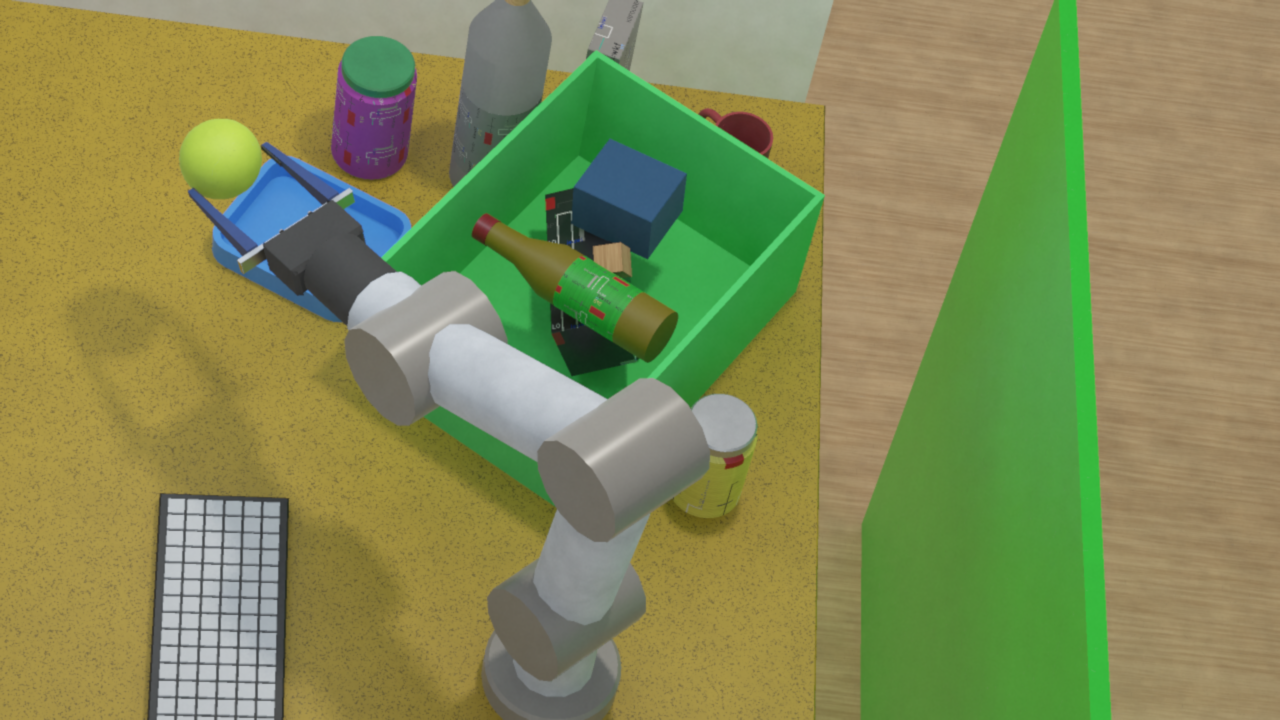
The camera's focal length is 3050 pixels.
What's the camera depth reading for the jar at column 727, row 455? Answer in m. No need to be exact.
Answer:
3.1m
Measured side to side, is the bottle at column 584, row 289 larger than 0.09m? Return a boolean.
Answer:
false
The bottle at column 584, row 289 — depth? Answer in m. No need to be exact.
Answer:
3.1m
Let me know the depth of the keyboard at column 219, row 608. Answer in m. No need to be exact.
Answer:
3.0m
